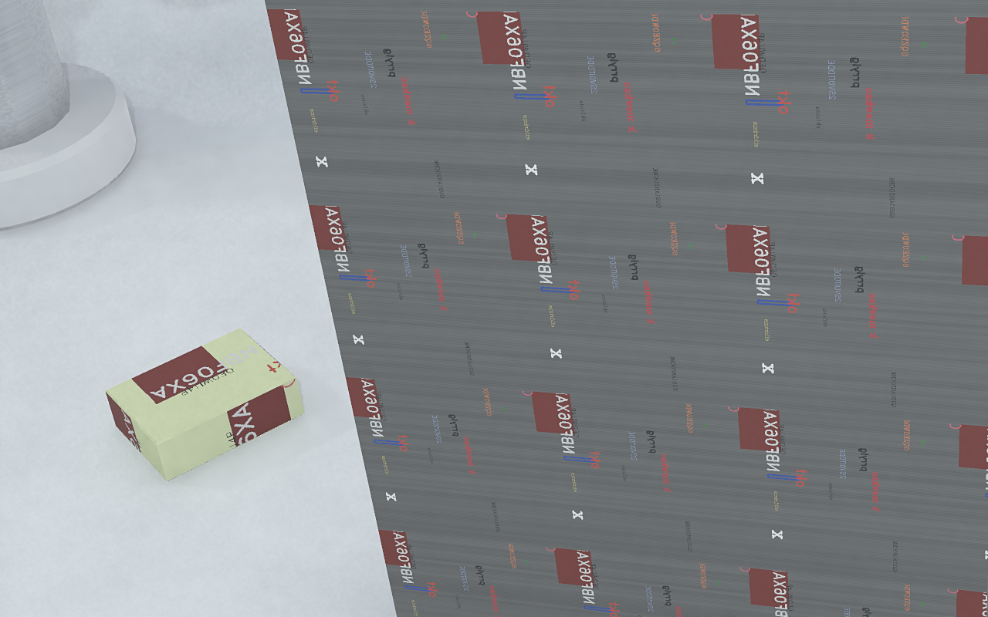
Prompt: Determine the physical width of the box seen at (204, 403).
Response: 7.5 cm or so.

